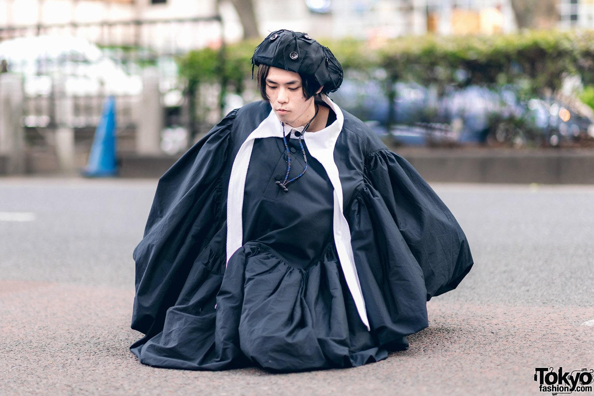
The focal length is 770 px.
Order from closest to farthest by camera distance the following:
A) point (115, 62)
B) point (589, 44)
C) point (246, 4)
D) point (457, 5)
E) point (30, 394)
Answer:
point (30, 394) → point (589, 44) → point (115, 62) → point (246, 4) → point (457, 5)

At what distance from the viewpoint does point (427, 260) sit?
318 centimetres

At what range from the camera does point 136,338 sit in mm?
3502

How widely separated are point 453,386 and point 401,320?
16.4 inches

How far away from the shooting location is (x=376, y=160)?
10.6 feet

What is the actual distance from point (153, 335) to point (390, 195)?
3.81ft

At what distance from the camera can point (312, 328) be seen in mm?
2916

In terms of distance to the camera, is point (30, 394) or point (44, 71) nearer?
point (30, 394)

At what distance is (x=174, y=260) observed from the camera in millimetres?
3160

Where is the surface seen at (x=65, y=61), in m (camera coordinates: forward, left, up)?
(12.67, 3.81, 2.26)

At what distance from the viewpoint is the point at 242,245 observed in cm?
314

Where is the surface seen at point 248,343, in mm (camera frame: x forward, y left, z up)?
(2857, 181, -542)

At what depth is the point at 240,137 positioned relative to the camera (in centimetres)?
322

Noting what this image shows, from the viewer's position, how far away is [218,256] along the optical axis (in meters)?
3.19

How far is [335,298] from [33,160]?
1087 centimetres

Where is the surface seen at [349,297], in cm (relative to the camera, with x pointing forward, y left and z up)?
(305, -21, -40)

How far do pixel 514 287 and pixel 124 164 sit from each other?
27.0 feet

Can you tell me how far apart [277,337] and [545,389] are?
3.14ft

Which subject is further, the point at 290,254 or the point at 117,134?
the point at 117,134

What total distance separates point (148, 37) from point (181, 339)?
1007cm

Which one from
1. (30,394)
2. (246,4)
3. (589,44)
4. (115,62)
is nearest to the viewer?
(30,394)

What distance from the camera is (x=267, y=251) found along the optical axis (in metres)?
3.11

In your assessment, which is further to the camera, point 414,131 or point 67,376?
point 414,131
